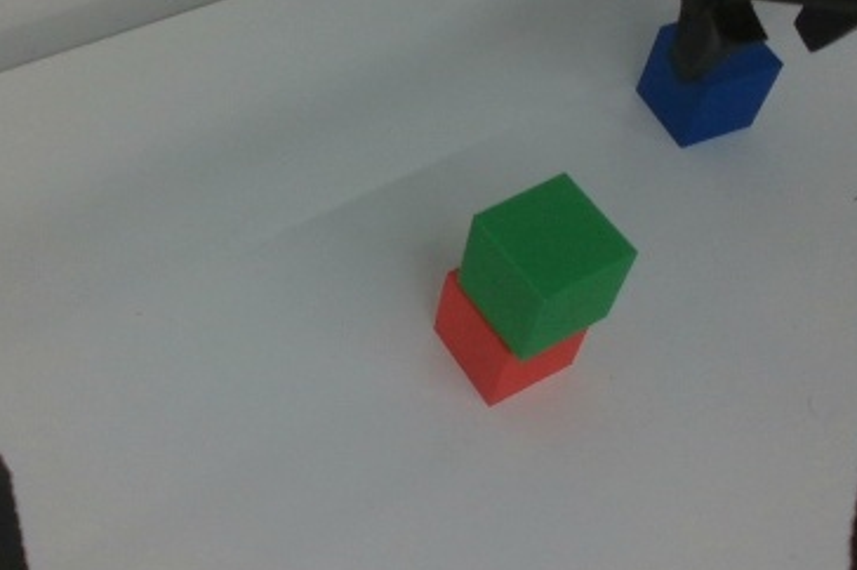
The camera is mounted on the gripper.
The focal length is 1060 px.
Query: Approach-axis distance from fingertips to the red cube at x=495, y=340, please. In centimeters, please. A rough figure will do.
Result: 32
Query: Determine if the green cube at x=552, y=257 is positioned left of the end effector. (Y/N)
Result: N
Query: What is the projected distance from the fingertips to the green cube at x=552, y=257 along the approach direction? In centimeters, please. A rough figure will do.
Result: 30
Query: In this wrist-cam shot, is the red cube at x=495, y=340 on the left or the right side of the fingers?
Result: right
